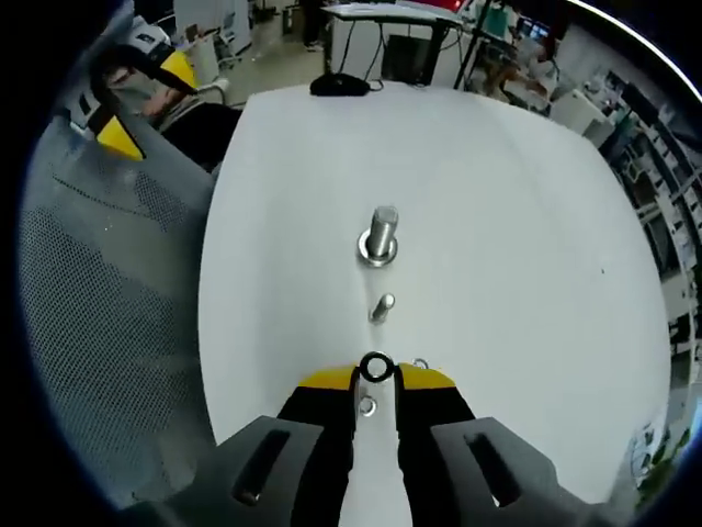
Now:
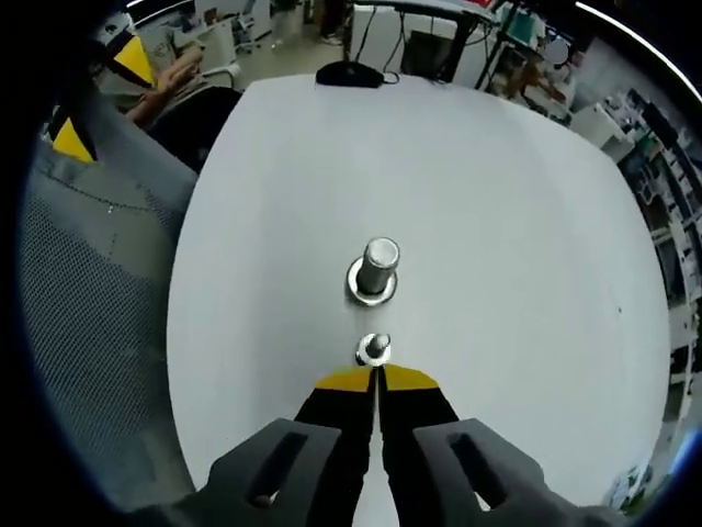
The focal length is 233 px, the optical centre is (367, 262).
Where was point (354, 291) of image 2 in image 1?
[364, 254]
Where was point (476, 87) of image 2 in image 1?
[455, 87]
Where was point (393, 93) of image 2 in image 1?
[379, 99]
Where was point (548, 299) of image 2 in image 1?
[531, 259]
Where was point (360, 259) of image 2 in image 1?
[367, 229]
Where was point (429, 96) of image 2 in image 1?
[412, 99]
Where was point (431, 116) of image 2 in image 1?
[414, 117]
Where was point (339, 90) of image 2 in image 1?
[331, 99]
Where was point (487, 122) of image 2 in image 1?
[464, 117]
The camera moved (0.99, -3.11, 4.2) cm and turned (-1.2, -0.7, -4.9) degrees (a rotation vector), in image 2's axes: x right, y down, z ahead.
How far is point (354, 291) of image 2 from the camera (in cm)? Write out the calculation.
Same point in image 1: (364, 254)
Lens distortion: small
Corrected for the turn = (364, 254) rotated by (1.2, 0.7, 4.9) degrees = (368, 249)
Disparity in y = 249 - 291 = -42 px
Pixels from centre = 249 - 262 = -13 px
Depth = (focal length * move down - pixels from centre * move ahead) / disparity = (233 * (-3.11) - (-13) * 4.2) / (-42) = (-724.63 - (-54.6)) / (-42) = -670.03 / (-42) = 16.0 cm
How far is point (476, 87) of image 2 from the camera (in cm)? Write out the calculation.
Same point in image 1: (455, 87)
Lens distortion: too large to triangulate
Estimated depth ≈ 137.6 cm
